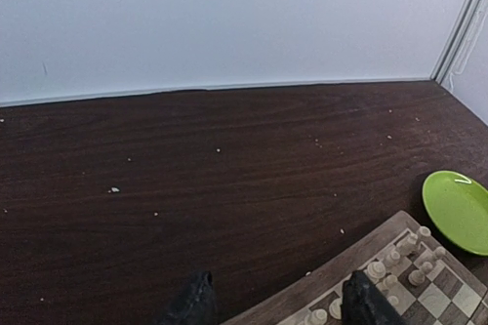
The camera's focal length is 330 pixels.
Sideways and up-down adjustment to point the claw at the board located at (450, 306) in millimetres? Answer in a sentence.
Getting the TCP in line with the board located at (450, 306) takes 169mm to the right and 190mm down.

how far do the fingers have to go forward to get to the board located at (450, 306)
Give it in millimetres. Answer in a sentence.
In the gripper's forward direction, the gap from the tips to the board located at (450, 306) measures 94mm.

left/right distance from the fingertips to the round green plate located at (464, 209)
Give it in millimetres. Answer in a sentence.
Taken left-right from the claw, the round green plate located at (464, 209) is located 263mm to the right.

How far is the round green plate located at (464, 209) in front of your fingers, counting only the gripper's forward direction in millimetres? Answer in a sentence.
The forward distance from the fingertips along the tool axis to the round green plate located at (464, 209) is 253mm.

